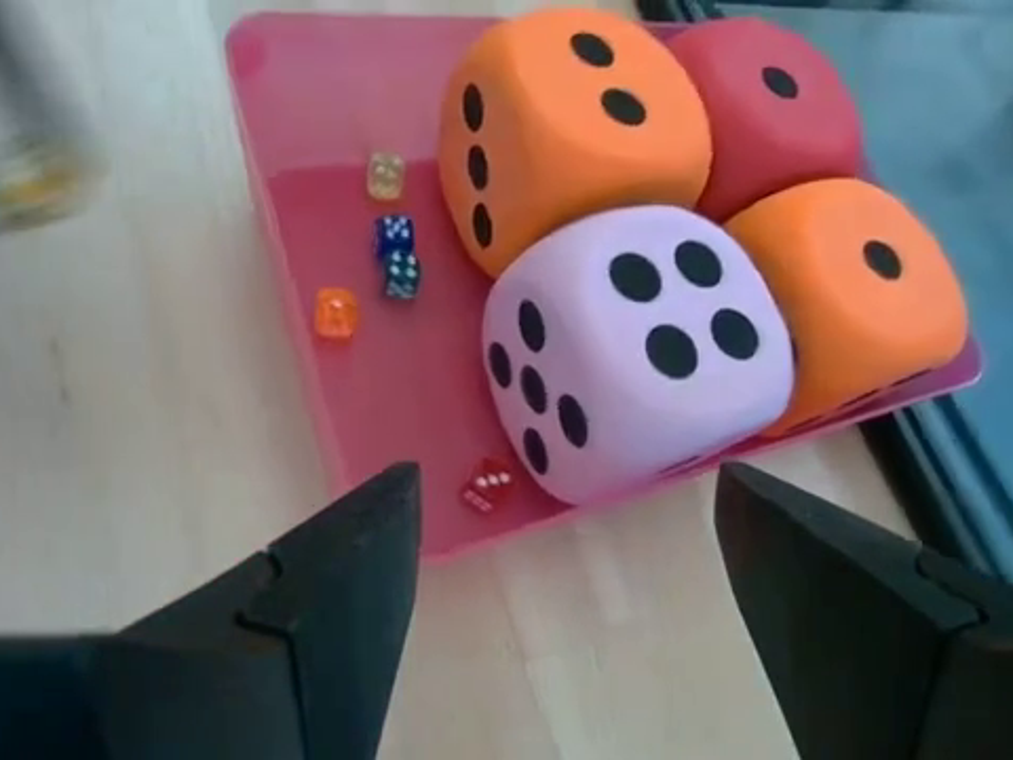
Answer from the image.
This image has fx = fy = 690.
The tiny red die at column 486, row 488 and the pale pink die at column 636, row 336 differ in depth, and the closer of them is the pale pink die.
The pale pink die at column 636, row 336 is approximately 3.9 inches in width.
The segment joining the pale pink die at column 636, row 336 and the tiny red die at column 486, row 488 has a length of 3.4 inches.
